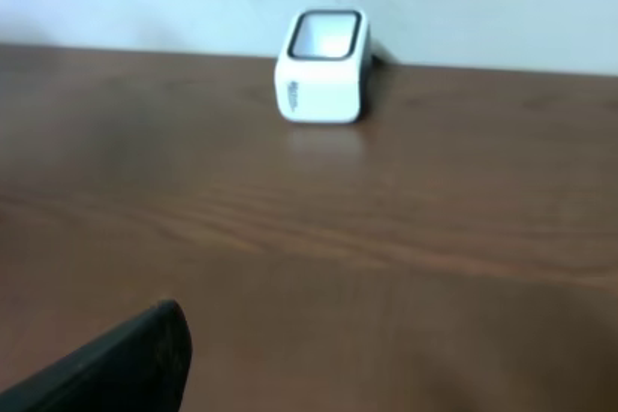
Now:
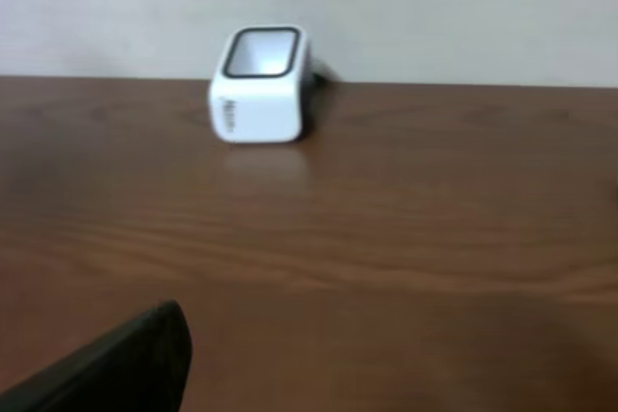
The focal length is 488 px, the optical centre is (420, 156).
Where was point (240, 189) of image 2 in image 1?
[303, 167]
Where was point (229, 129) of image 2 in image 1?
[293, 109]
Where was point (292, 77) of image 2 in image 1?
[353, 60]
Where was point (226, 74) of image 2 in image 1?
[290, 54]
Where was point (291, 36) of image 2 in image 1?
[352, 19]
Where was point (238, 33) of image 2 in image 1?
[302, 15]
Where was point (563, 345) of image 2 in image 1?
[613, 338]
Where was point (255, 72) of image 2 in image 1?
[317, 54]
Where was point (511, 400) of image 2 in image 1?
[560, 387]
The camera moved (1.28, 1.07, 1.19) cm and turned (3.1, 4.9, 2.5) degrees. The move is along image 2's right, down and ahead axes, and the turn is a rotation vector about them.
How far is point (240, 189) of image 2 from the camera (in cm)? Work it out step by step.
In image 1: (303, 167)
Lens distortion: small
With the camera's turn undone = (303, 167) rotated by (-3.1, -4.9, -2.5) degrees = (259, 200)
Parallax in x = 259 - 240 = 19 px
Pixels from centre = 259 - 420 = -161 px
Depth = (focal length × move right - pixels from centre × move ahead) / parallax = (488 × 1.28 - (-161) × 1.19) / 19 = (624.64 - (-191.59)) / 19 = 816.23 / 19 = 43.0 cm
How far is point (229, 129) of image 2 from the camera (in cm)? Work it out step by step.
In image 1: (293, 109)
Lens distortion: small
With the camera's turn undone = (293, 109) rotated by (-3.1, -4.9, -2.5) degrees = (246, 141)
Parallax in x = 246 - 229 = 17 px
Pixels from centre = 246 - 420 = -174 px
Depth = (focal length × move right - pixels from centre × move ahead) / parallax = (488 × 1.28 - (-174) × 1.19) / 17 = (624.64 - (-207.06)) / 17 = 831.7 / 17 = 48.9 cm
